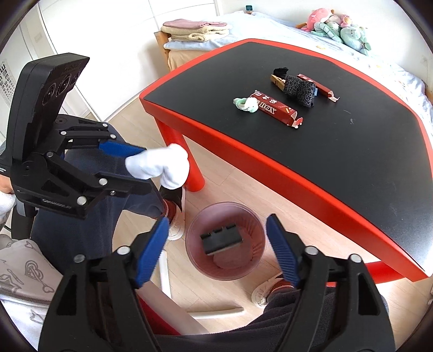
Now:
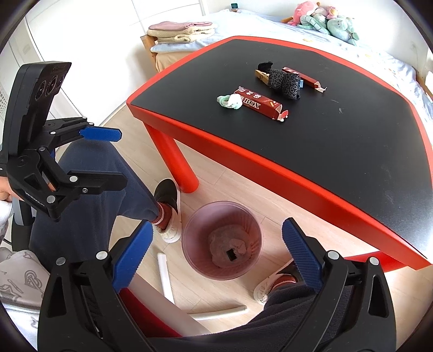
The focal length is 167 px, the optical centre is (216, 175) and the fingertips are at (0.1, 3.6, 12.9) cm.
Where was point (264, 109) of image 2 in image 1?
[279, 114]
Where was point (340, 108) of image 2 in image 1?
[351, 119]
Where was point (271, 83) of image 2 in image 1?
[287, 90]
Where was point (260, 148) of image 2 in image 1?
[274, 152]
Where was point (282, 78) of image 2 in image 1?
[298, 85]
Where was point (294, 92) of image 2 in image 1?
[309, 100]
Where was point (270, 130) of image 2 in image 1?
[284, 136]
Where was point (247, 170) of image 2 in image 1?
[259, 173]
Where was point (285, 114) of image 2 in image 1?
[300, 121]
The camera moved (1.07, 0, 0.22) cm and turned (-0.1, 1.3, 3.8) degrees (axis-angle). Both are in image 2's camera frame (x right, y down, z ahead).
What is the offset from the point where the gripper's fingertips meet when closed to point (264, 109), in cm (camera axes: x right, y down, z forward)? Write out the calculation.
Same point in image 1: (279, 114)
Lens distortion: too large to triangulate
Depth: about 21.0 cm
Right of the camera: about 6.6 cm
Down from the camera: about -9.2 cm
Offset = (right, down, depth) - fingertips = (6.6, -9.2, 21.0) - (0.1, 3.6, 12.9) = (6.5, -12.8, 8.1) cm
Would the fingertips close on that exact spot? no
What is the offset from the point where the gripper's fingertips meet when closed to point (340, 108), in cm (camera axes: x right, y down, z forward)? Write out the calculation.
Same point in image 1: (351, 119)
Lens distortion: too large to triangulate
Depth: about 20.3 cm
Right of the camera: about 20.4 cm
Down from the camera: about -11.1 cm
Offset = (right, down, depth) - fingertips = (20.4, -11.1, 20.3) - (0.1, 3.6, 12.9) = (20.3, -14.7, 7.4) cm
Would the fingertips close on that exact spot? no
